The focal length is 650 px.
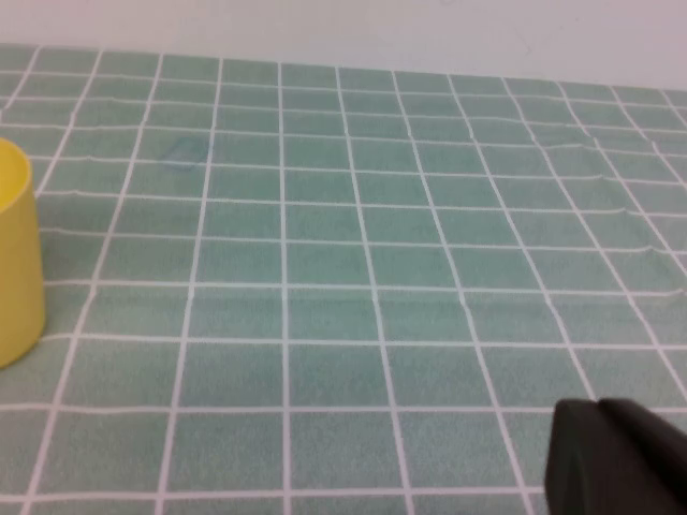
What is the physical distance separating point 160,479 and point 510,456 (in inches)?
5.89

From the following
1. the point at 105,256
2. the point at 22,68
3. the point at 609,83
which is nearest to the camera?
the point at 105,256

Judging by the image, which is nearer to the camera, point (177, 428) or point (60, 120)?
point (177, 428)

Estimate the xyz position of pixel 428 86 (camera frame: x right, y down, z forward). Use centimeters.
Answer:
(8.1, -15.5, 56.4)

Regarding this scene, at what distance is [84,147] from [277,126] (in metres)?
0.14

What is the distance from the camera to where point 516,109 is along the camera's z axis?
21.60 inches

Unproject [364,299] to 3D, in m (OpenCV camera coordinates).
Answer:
(0.016, 0.019, 0.353)

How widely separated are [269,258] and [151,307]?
2.88 inches

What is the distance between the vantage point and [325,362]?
316 millimetres

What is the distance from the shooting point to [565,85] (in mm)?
592

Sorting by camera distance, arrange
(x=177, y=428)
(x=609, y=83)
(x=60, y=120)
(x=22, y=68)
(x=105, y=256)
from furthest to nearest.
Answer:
(x=609, y=83) > (x=22, y=68) > (x=60, y=120) > (x=105, y=256) > (x=177, y=428)

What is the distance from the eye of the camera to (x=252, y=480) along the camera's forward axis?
10.43 inches

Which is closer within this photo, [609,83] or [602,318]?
[602,318]

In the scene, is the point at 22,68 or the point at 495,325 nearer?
the point at 495,325

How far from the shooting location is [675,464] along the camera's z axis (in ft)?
0.29

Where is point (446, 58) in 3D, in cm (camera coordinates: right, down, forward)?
(9.8, -18.3, 57.6)

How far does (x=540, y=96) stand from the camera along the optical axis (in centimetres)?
57.2

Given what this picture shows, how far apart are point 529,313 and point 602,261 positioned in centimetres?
8.0

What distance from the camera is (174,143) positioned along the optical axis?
1.478ft

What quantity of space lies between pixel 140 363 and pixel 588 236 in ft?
0.95

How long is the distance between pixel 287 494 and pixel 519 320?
0.538 ft

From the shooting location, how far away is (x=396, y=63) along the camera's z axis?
0.58 m

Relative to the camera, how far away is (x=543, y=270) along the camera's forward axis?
0.39 m
